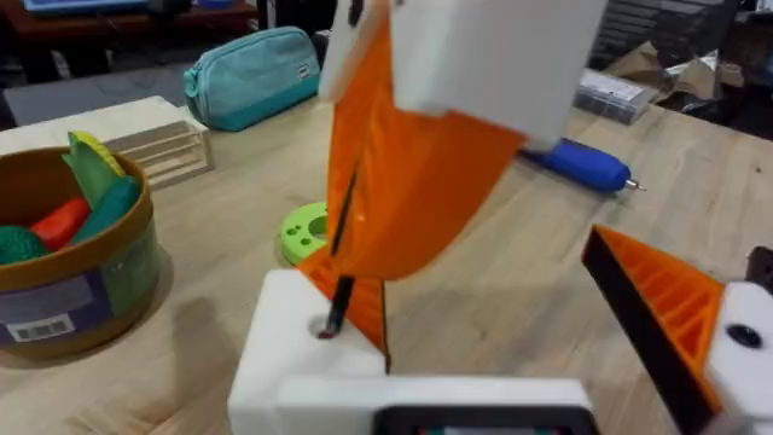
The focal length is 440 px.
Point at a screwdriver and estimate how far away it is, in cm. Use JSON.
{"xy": [575, 161], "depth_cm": 54.7}
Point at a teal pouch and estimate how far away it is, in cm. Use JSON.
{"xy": [254, 76], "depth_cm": 59.5}
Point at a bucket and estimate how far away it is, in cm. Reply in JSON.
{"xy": [76, 291], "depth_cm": 27.1}
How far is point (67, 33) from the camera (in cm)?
116.7
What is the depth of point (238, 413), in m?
0.10
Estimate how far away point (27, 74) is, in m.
2.19
